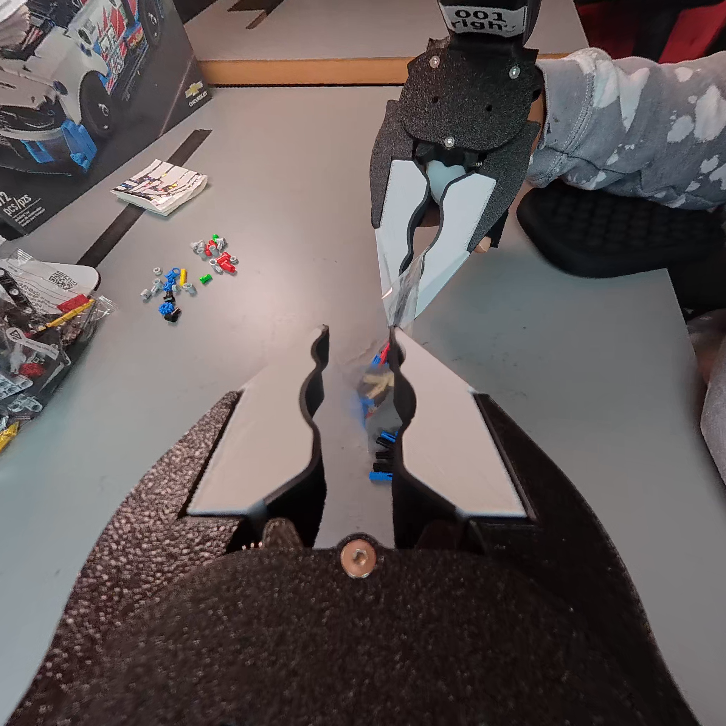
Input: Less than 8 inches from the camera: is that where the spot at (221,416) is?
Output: Yes.
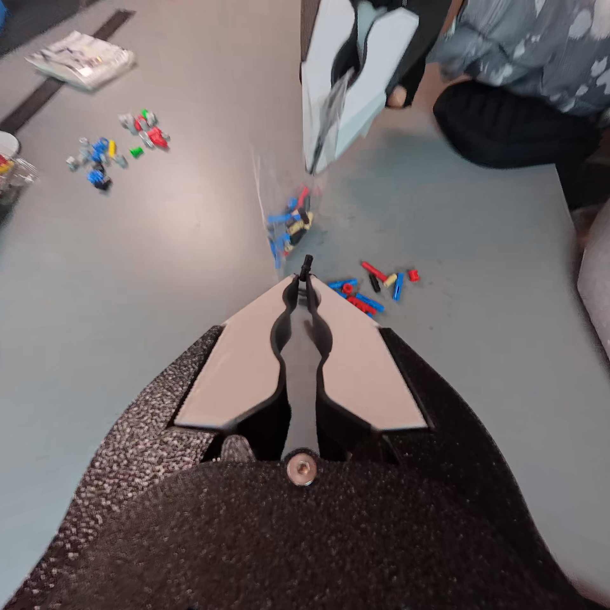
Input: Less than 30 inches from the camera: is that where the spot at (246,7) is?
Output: Yes.
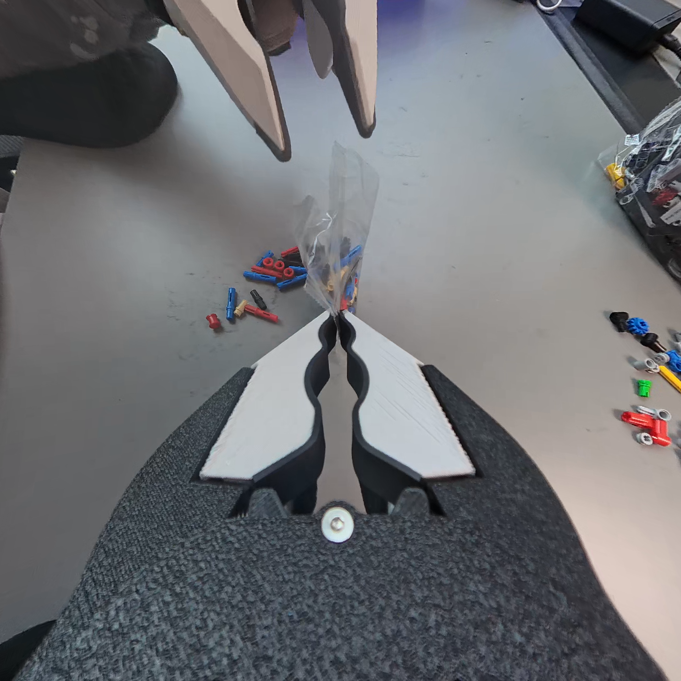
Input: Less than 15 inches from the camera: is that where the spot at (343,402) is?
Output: Yes.
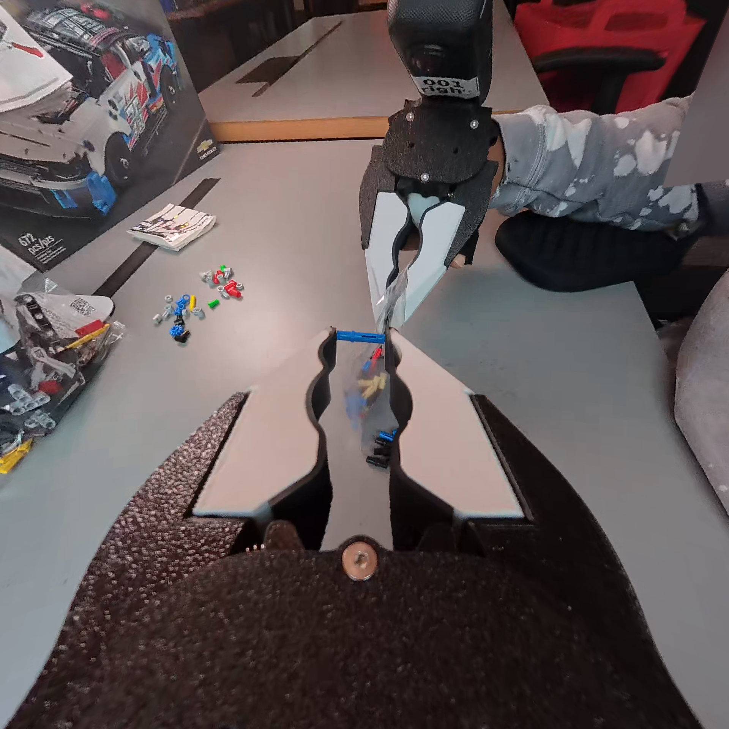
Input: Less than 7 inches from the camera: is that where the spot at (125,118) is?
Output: No.
